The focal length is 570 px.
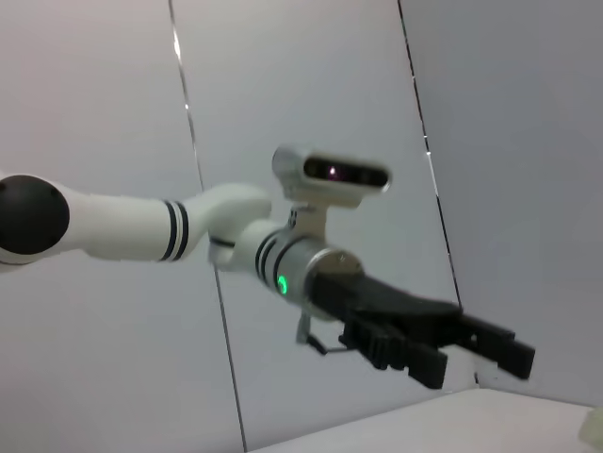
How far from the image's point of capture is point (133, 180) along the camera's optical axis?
85.7 cm

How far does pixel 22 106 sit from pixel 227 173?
1.001 ft

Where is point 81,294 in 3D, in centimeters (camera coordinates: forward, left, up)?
(82.1, 32.3, -9.6)

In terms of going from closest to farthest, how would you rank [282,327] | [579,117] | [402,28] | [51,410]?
1. [579,117]
2. [51,410]
3. [282,327]
4. [402,28]

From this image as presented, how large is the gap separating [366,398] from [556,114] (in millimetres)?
506

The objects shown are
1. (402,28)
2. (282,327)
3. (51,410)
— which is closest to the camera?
(51,410)

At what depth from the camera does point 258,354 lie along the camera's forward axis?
88.0cm

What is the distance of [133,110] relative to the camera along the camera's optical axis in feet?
2.857

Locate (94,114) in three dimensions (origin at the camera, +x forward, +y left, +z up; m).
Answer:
(0.855, 0.317, 0.168)

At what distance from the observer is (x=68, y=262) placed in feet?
2.694

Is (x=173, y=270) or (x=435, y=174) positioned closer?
(x=173, y=270)

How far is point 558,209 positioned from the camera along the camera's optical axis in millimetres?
744

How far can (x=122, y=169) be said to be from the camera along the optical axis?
855 mm

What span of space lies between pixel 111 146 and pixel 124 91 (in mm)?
89

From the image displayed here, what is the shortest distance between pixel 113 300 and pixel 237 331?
188 mm

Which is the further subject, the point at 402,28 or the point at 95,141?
the point at 402,28

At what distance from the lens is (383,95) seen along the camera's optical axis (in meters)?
0.985

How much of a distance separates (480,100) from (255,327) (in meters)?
0.481

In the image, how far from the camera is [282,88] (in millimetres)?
938

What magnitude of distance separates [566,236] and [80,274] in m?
0.666

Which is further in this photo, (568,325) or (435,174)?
(435,174)

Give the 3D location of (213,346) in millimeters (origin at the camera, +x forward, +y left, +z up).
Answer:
(863, 143, -180)

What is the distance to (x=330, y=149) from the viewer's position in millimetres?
947
